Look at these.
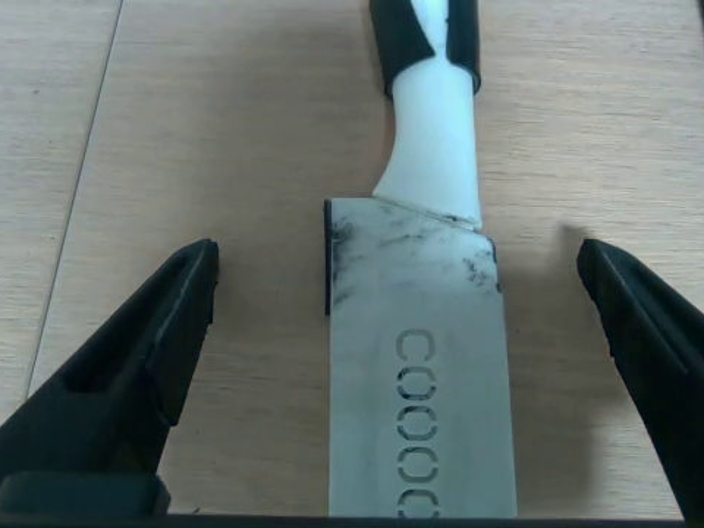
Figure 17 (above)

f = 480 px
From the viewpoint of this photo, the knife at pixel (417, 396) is 10.4 centimeters away.
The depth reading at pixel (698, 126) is 13.7 centimeters.
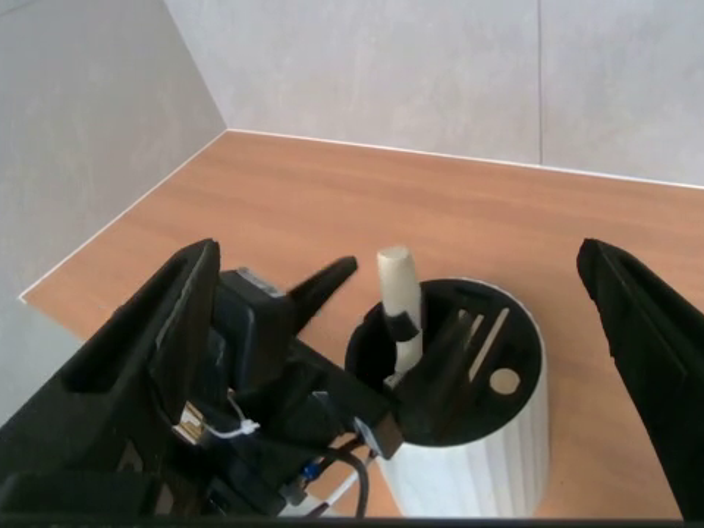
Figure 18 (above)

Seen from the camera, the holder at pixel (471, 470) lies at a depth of 30.3 centimeters.
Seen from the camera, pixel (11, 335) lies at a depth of 91.7 centimeters.
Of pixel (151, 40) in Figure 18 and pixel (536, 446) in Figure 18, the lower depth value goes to pixel (536, 446) in Figure 18.
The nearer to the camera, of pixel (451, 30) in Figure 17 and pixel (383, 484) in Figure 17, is pixel (383, 484) in Figure 17.
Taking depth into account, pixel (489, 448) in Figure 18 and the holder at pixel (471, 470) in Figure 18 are 2.2 centimeters apart.
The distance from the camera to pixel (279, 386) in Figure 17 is 12.2 centimeters.
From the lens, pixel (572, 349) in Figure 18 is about 51.9 centimeters away.
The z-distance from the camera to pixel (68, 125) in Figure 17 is 14.0 centimeters.
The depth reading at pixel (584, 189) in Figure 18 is 69.8 centimeters.
